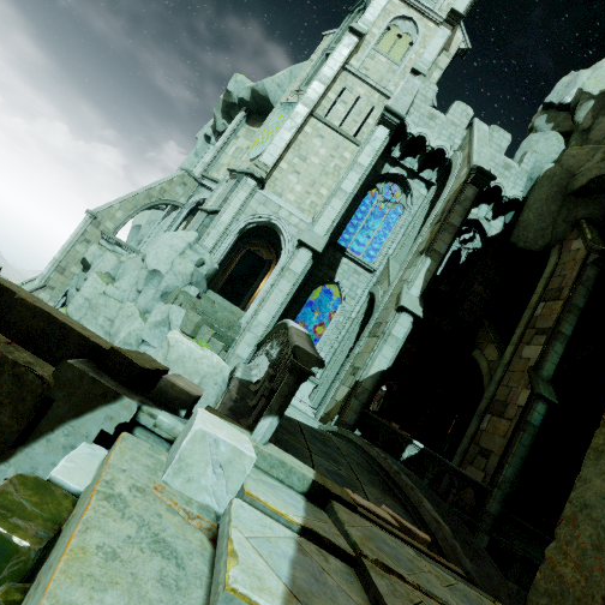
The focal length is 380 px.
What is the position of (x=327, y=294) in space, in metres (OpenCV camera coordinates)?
(1.75, -0.62, 28.09)

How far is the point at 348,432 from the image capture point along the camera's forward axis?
10175mm

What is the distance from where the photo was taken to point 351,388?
526 inches

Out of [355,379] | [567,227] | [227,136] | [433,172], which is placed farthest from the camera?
[227,136]

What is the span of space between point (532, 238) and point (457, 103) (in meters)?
8.21

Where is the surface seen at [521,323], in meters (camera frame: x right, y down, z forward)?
(9.52, 0.88, 17.06)

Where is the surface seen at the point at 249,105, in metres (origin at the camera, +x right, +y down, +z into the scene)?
(-3.81, -13.97, 26.49)

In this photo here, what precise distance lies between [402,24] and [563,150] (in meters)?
11.6

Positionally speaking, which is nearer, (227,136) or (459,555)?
(459,555)

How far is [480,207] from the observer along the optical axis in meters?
21.0

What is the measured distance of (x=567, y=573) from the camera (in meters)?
4.26

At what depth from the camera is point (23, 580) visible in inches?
77.3

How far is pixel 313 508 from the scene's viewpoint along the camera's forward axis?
3330 mm

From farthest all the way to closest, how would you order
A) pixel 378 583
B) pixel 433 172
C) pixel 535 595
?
pixel 433 172
pixel 535 595
pixel 378 583

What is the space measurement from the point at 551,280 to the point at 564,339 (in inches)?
126

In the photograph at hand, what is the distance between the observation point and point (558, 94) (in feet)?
79.2

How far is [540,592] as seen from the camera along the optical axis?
441cm

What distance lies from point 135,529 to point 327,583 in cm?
107

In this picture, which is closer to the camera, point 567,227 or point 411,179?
point 567,227

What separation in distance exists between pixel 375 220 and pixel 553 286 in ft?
41.5

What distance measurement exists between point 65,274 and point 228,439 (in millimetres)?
23272

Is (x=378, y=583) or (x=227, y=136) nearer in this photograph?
(x=378, y=583)

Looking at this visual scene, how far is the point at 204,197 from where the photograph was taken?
25.6 m
